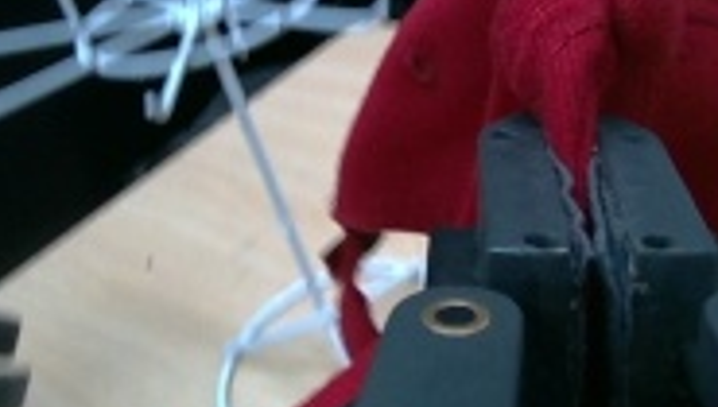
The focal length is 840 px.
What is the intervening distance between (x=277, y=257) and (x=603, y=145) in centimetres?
45.0

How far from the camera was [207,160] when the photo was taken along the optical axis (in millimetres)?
669

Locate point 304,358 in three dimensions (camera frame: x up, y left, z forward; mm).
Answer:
(-81, 26, 465)

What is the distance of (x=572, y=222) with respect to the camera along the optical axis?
0.282 ft

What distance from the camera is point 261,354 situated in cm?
47.7

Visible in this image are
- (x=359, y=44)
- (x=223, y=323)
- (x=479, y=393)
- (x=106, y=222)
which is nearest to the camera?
(x=479, y=393)

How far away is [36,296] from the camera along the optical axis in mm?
594

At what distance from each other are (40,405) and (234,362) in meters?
0.114

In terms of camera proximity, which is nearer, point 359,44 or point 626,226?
point 626,226

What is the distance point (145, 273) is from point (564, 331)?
521mm

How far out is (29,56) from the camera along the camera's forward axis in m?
1.458

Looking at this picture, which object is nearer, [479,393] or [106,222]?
[479,393]

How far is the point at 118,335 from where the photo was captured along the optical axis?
53.4cm

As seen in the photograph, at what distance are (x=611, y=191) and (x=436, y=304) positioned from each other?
2.7 cm

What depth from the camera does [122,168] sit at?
163.7cm

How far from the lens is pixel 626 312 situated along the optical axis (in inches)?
3.03

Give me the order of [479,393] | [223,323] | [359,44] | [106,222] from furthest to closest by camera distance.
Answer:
[359,44] → [106,222] → [223,323] → [479,393]

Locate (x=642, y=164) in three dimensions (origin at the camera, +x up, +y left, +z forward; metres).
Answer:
(0.004, -0.032, 0.093)

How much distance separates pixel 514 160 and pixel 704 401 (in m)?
0.039

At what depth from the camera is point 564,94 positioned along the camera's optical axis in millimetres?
106

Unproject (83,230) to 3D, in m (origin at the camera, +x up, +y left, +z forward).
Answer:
(-0.018, 0.193, 0.642)

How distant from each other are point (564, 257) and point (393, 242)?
44.0 cm
